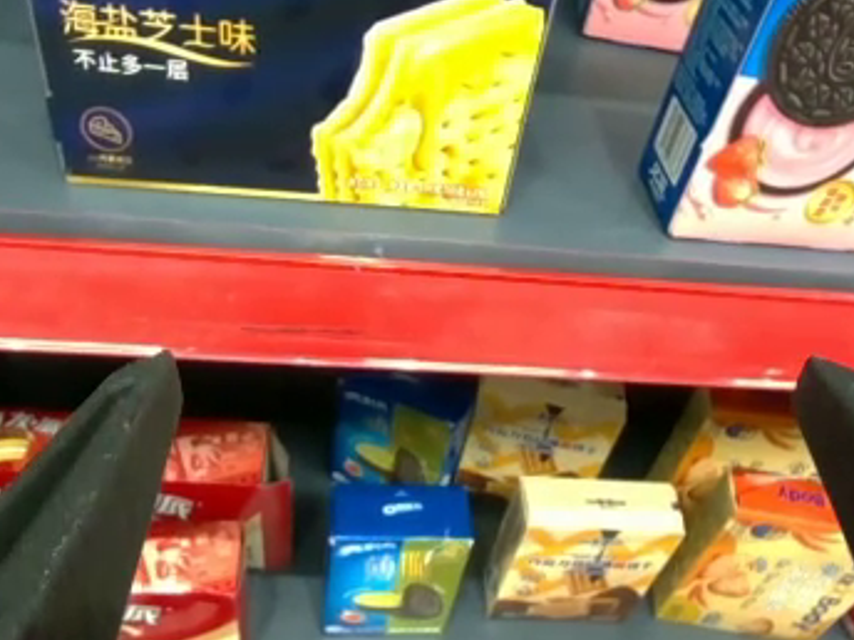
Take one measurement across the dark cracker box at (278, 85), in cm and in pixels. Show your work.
True size ≈ 14.7 cm
Opposite edges: (48, 85), (534, 85)
Size in pixels = 534 - 48 = 486 px
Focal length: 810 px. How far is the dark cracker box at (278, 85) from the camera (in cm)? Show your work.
Depth = focal length · true size / size in pixels = 810 · 14.7 / 486 = 24.5 cm
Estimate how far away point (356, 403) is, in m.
0.582
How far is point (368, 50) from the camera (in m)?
0.238
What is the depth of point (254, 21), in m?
0.229
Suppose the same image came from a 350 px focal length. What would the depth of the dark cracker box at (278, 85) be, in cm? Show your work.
Depth = focal length · true size / size in pixels = 350 · 14.7 / 486 = 10.6 cm
